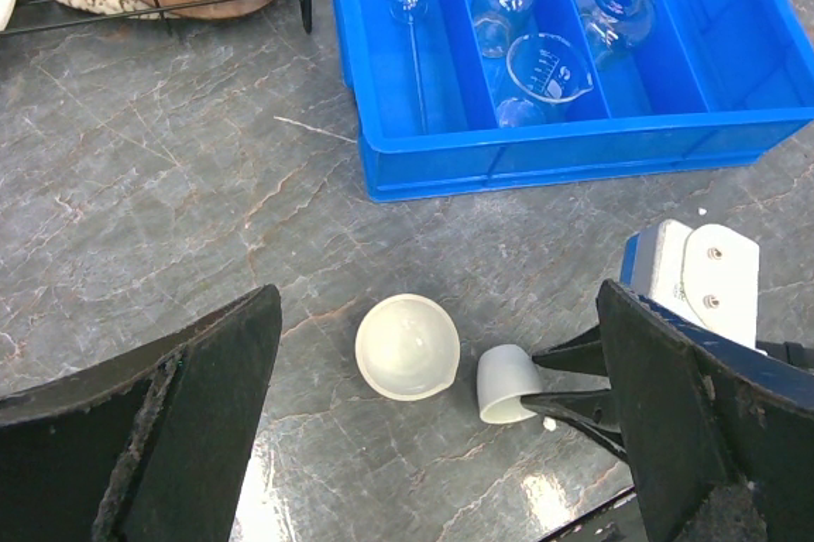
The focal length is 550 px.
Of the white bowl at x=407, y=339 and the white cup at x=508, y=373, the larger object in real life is the white bowl.
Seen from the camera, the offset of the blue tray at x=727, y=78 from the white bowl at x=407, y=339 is 0.27 m to the right, 0.20 m up and 0.13 m forward.
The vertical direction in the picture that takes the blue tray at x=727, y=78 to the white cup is down.
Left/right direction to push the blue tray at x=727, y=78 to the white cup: left.
